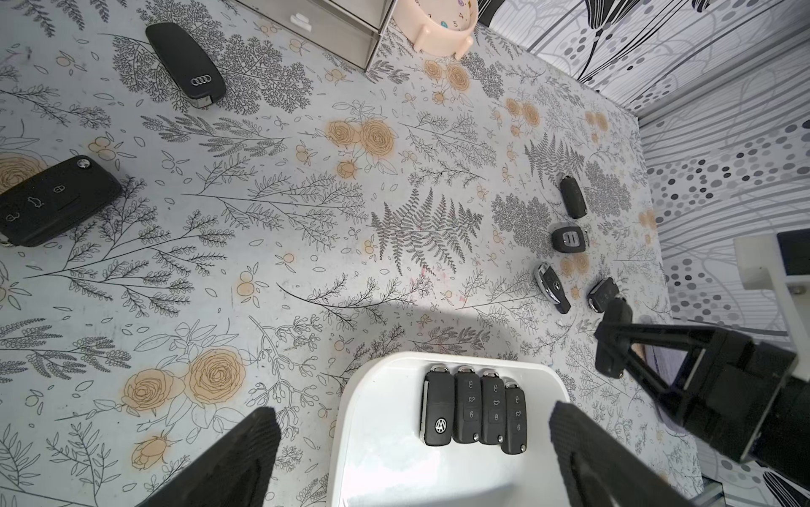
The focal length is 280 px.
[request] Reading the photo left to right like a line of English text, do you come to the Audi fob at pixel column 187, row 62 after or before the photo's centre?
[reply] before
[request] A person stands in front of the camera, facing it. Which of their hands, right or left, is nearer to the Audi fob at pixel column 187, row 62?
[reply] right
